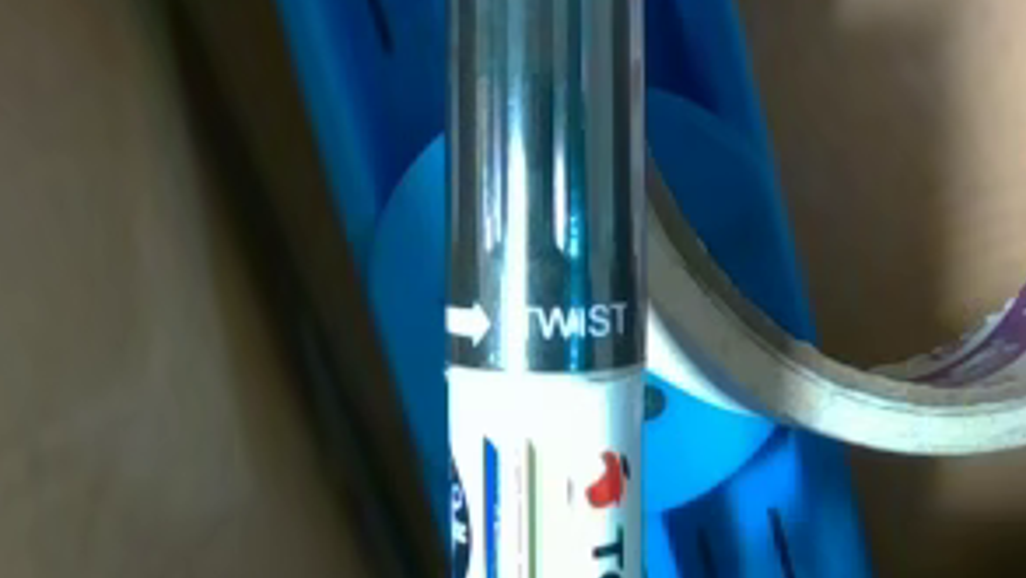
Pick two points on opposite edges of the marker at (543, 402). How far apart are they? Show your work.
Real size ≈ 1.4 cm
Endpoints: (449, 402), (642, 402)
Size in the image = 642 - 449 = 193 px
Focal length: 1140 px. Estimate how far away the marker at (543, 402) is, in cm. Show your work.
Depth = focal length * real size / size in the image = 1140 * 1.4 / 193 = 8.3 cm
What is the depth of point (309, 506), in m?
0.15
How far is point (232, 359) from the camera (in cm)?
13.8
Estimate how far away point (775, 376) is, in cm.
11.0
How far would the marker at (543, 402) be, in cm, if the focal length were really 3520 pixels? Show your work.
Depth = focal length * real size / size in the image = 3520 * 1.4 / 193 = 25.5 cm
